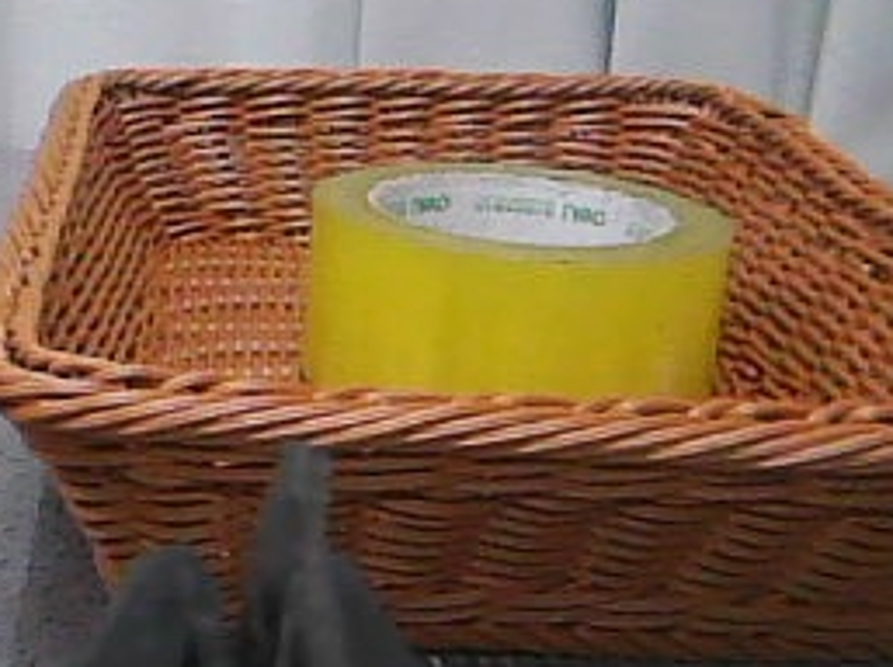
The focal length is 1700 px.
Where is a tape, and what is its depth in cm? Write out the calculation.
Position in the image: (515, 279)
Opposite edges: (305, 272), (729, 290)
Span in pixels = √((729 - 305)² + (290 - 272)²) = 424 px
Actual span ≈ 10.8 cm
Distance = focal length × actual span / span in pixels = 1700 × 10.8 / 424 = 43.3 cm
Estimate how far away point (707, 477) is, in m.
0.307
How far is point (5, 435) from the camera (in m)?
0.457
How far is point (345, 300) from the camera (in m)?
0.435
